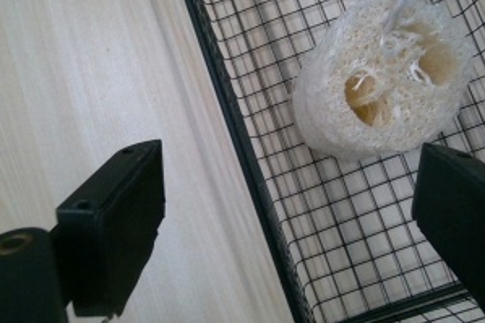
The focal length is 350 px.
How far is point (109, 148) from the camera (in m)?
0.226
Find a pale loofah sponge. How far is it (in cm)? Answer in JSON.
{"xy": [385, 75], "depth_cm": 13.5}
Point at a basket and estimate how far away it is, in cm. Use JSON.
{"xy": [367, 278], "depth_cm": 20.6}
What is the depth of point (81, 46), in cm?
23.4
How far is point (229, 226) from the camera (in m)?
0.215
